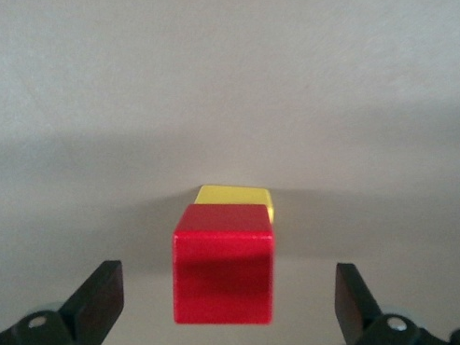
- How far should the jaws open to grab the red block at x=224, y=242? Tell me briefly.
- It measures about 50 mm.
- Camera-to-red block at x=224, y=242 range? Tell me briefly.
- It's about 181 mm away.
